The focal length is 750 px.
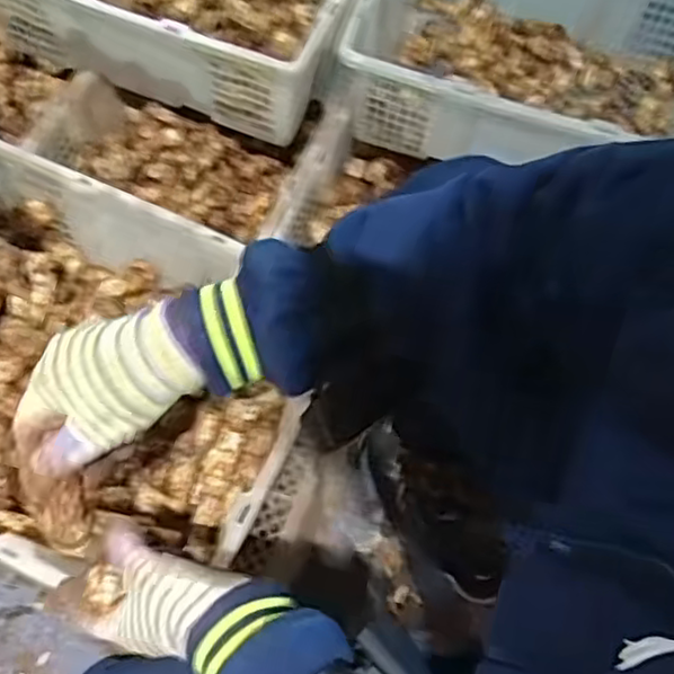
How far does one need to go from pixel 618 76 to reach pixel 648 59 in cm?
7.4

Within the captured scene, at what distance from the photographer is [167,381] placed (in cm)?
43.8

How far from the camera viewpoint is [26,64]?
119.5 cm

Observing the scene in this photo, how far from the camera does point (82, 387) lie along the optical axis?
0.437 meters

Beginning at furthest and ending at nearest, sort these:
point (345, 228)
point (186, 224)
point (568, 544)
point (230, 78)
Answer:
point (230, 78) → point (186, 224) → point (345, 228) → point (568, 544)

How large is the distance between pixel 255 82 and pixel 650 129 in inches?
21.63

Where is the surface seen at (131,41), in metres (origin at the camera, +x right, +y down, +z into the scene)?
(-0.261, -0.374, 0.941)

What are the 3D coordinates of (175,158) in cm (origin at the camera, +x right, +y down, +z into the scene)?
(-22.9, -25.2, 105.2)

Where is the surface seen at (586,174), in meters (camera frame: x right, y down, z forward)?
(0.136, -0.089, 0.415)

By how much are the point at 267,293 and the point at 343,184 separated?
25.65 inches

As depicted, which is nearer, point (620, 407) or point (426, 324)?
point (620, 407)

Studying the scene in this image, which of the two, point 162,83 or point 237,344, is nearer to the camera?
point 237,344

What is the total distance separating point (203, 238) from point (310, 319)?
360 mm

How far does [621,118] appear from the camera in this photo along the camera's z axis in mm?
1061

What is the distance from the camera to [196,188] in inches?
41.13

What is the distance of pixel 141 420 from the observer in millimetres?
446

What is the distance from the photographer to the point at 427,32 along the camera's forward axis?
3.545 feet

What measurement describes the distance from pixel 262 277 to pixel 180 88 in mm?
674

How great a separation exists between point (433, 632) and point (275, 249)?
650 mm

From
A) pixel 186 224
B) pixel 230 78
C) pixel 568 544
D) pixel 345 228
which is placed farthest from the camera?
pixel 230 78

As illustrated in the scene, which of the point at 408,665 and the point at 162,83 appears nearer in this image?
the point at 408,665

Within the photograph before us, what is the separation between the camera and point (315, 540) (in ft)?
3.061

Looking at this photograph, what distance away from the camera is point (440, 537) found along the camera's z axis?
32.19 inches
